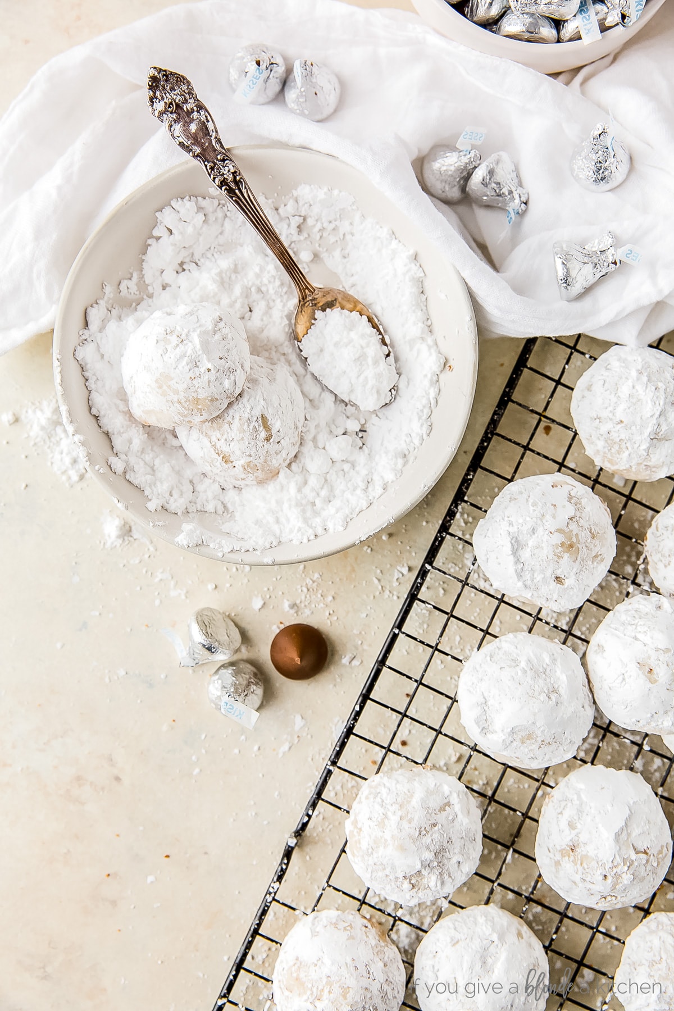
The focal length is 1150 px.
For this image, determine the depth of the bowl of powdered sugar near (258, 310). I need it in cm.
43.3 centimetres.

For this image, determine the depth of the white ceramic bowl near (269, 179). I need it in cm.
43.2 centimetres.

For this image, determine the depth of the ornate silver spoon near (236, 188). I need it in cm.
41.5 centimetres.

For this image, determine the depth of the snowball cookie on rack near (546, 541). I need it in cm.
41.5 centimetres.

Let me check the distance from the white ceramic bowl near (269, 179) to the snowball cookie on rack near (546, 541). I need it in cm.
17.0 centimetres.

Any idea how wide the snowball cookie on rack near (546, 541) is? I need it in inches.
2.0 inches.

